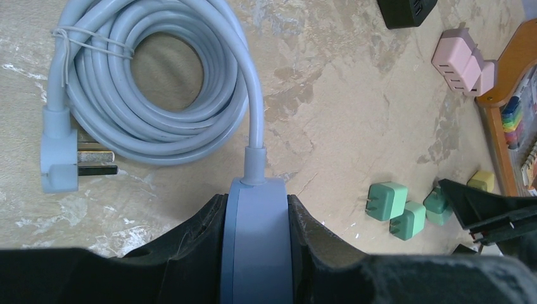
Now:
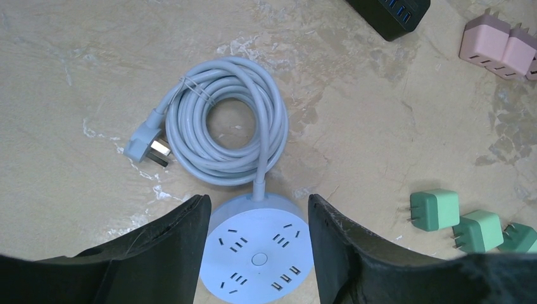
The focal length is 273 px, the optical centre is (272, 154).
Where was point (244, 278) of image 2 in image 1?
hidden
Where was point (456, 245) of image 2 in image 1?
[392, 231]
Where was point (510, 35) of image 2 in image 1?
[472, 53]
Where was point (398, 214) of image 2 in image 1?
[357, 203]
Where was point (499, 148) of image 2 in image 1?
[434, 150]
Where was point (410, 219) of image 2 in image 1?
[365, 208]
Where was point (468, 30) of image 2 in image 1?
[445, 39]
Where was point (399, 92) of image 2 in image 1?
[384, 85]
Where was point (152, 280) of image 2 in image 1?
on the gripper
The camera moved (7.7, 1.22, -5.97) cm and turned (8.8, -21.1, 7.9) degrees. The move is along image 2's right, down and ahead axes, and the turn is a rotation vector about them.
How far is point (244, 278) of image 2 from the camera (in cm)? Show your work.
In image 1: hidden, so can't triangulate
Depth by eye ≈ 24.9 cm
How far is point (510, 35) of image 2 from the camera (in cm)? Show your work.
In image 1: (472, 53)
Lens distortion: small
Corrected for the turn = (472, 53) rotated by (-8.8, 21.1, -7.9) degrees = (647, 21)
Parallax in x = 647 - 510 = 137 px
Pixels from centre = 647 - 272 = 375 px
Depth = (focal length · move right - pixels from centre · move ahead) / parallax = (273 · 7.7 - 375 · (-5.97)) / 137 = (2102.1 - (-2238.75)) / 137 = 4340.85 / 137 = 31.7 cm
